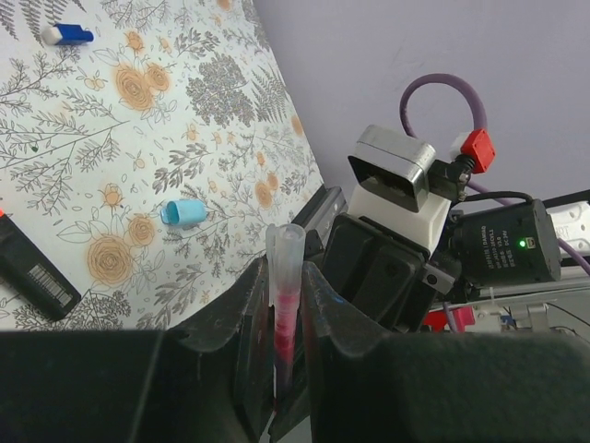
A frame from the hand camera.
Estimate the true distance between point (159, 191) and point (67, 44). [inches] 5.5 inches
Determine whether point (67, 44) is located at a distance greater than 24 inches from the camera. no
What's the depth of point (159, 191) in this frame? [inches] 13.7 inches
